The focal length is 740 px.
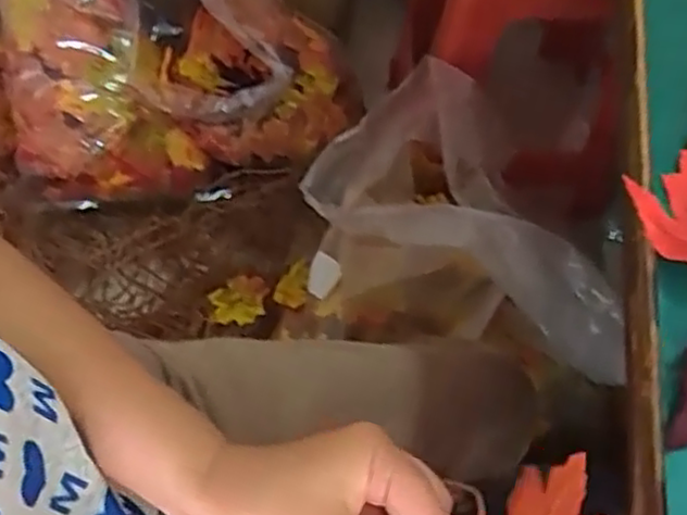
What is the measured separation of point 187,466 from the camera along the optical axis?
1.106 ft

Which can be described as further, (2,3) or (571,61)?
(571,61)

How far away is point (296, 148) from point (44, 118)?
1.231 feet

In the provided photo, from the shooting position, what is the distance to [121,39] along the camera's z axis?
107.0 centimetres

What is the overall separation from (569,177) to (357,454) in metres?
0.97

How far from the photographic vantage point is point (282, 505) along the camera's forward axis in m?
0.32

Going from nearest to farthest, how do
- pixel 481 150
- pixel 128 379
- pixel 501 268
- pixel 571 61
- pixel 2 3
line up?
pixel 128 379 → pixel 501 268 → pixel 481 150 → pixel 2 3 → pixel 571 61

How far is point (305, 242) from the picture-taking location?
117.2cm

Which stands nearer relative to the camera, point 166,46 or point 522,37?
point 166,46

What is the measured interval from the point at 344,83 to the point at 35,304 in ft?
2.81

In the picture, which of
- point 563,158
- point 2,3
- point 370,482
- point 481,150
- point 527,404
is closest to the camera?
point 370,482

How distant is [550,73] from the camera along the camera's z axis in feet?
4.84

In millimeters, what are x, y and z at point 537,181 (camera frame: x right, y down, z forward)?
(326, -127, 1225)

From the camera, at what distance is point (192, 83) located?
1.09 m

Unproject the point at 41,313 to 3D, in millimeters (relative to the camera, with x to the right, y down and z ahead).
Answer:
(-153, 28, 378)

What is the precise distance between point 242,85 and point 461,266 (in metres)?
0.46

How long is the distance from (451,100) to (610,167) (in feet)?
1.21

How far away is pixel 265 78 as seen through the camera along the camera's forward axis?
40.20 inches

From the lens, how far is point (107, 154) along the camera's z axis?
1096mm

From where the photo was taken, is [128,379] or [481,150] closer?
[128,379]

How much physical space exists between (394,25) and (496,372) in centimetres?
96.2

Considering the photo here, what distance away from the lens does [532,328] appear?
0.90 metres

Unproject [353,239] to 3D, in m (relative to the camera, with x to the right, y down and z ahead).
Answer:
(0.013, -0.022, 0.897)
